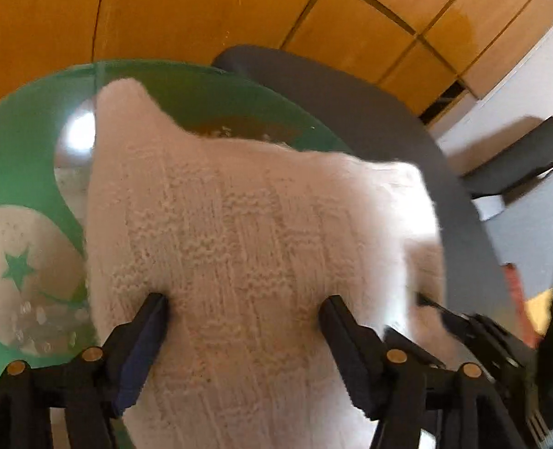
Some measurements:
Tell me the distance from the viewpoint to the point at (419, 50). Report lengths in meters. The camera is 0.65 meters from the point at (419, 50).
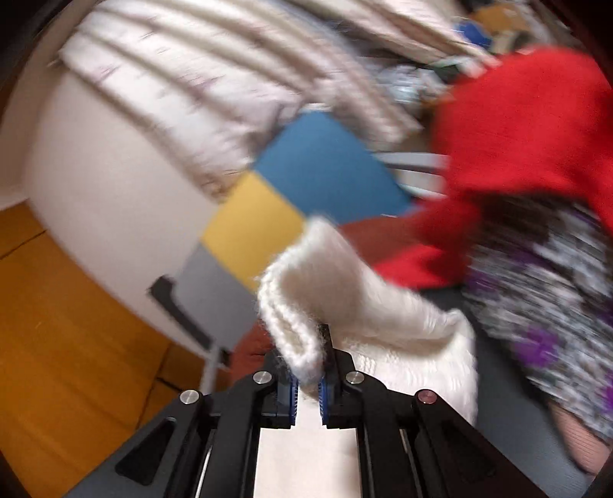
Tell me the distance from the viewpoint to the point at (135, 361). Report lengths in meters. The camera is 1.04 meters from the point at (135, 361).
